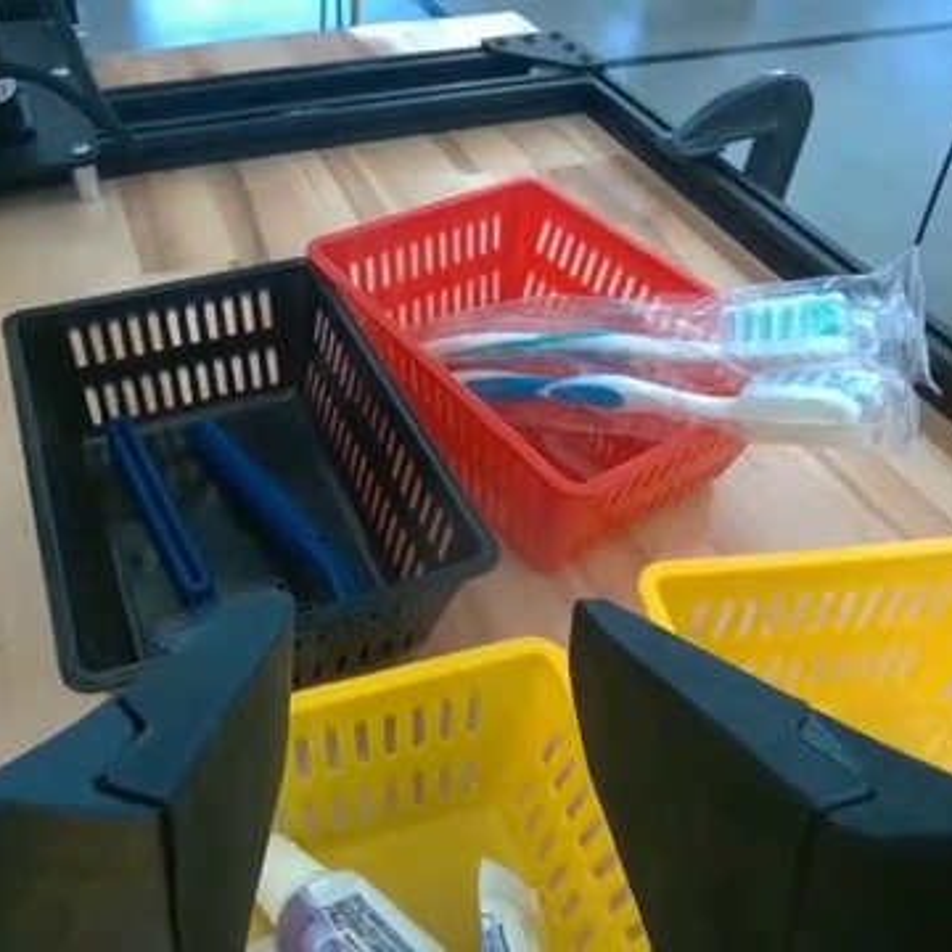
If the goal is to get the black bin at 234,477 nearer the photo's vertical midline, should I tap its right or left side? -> left
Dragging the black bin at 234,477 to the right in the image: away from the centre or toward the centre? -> toward the centre
